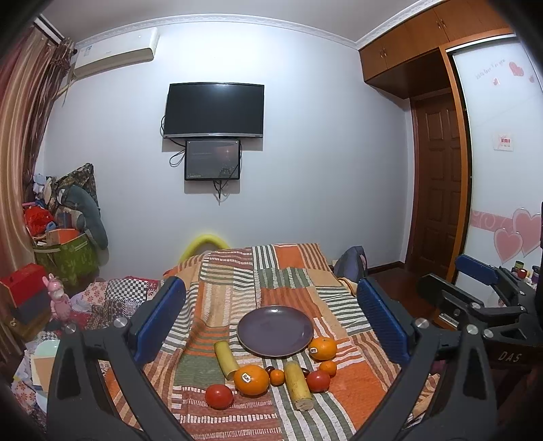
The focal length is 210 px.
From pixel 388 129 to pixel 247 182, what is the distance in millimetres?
1617

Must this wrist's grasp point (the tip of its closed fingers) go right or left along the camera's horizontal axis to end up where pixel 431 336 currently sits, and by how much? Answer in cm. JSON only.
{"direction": "right", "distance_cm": 6.5}

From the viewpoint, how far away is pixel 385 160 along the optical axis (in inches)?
73.83

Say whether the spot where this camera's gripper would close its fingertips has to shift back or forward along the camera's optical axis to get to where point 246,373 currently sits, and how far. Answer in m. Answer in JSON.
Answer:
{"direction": "forward", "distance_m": 0.167}

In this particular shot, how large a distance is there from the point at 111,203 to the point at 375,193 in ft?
7.765

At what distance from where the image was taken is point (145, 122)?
1248 millimetres

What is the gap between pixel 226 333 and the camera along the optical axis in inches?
18.44

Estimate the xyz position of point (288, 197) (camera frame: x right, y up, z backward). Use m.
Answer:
(0.129, 0.169, -1.655)

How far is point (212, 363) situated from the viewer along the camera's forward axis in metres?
0.364

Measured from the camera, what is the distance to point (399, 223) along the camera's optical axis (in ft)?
6.811

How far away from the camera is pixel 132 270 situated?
4.577ft

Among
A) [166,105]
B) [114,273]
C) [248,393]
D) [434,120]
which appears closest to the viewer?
[248,393]

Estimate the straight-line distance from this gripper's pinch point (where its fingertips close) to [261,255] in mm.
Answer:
771

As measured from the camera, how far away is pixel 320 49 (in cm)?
148.3

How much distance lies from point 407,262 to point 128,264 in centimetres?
285.4

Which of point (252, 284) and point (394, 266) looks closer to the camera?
point (252, 284)

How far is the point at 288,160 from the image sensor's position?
1603 millimetres

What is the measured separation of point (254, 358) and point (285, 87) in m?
1.795

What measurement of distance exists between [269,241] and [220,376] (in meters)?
1.355

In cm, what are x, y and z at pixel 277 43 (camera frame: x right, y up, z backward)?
(4.5, 157.5, -138.1)

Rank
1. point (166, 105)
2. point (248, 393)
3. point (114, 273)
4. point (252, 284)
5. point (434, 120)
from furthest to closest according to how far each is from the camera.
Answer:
point (434, 120) > point (114, 273) > point (166, 105) > point (252, 284) > point (248, 393)

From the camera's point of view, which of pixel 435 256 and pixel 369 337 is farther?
pixel 435 256

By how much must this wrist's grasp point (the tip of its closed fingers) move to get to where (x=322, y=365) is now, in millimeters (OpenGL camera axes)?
(102, -260, -204)

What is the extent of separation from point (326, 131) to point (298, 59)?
2.424 ft

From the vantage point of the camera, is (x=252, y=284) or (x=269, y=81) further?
(x=269, y=81)

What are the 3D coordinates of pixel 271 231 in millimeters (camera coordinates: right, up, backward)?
(-6, -102, -1665)

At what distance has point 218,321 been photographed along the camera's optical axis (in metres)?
0.525
